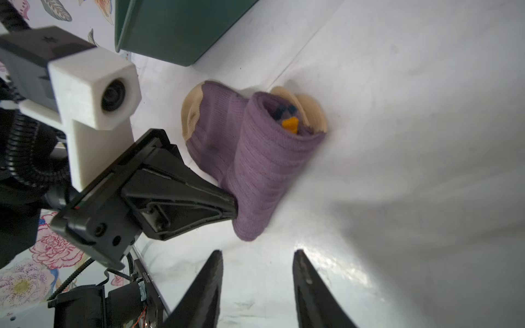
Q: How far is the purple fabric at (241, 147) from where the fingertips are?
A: 62mm away.
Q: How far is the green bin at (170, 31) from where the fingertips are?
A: 204mm away.
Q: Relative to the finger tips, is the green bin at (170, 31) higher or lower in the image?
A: In the image, the green bin at (170, 31) appears higher than the finger tips.
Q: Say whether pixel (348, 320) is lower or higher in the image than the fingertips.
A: Pixel (348, 320) is lower in the image.
